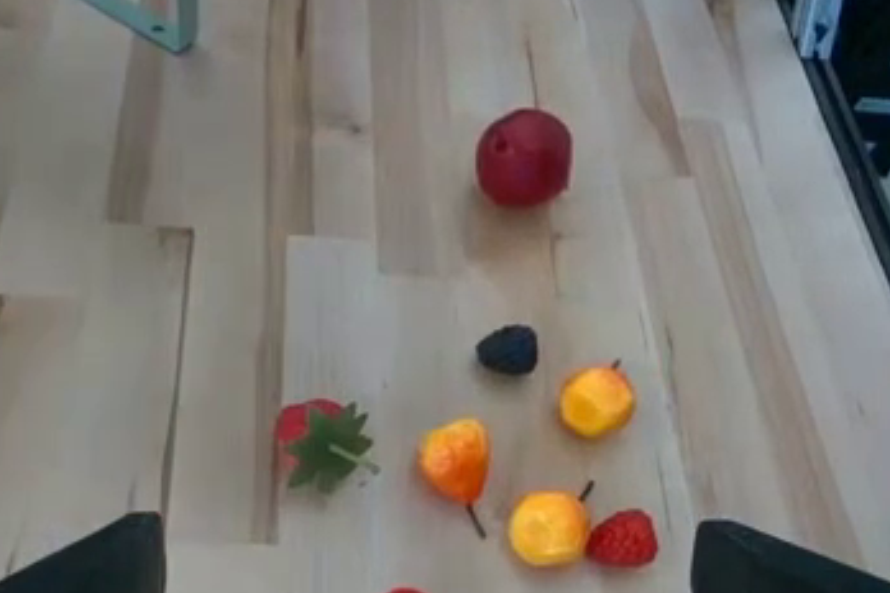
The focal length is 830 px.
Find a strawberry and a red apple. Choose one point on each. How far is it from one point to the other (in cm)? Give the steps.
Strawberry: at (620, 548), depth ≈ 32.6 cm
Red apple: at (523, 152), depth ≈ 39.0 cm
Difference in the image plane ≈ 17.8 cm
Depth difference = 39.0 - 32.6 = 6.4 cm
Distance = sqrt(difference in the image plane^2 + depth difference^2) = sqrt(17.8^2 + 6.4^2) = 18.9 cm
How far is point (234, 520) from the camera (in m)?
0.327
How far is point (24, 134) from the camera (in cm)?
40.6
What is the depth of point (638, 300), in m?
0.406
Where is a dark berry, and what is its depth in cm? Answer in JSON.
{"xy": [507, 351], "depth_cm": 36.2}
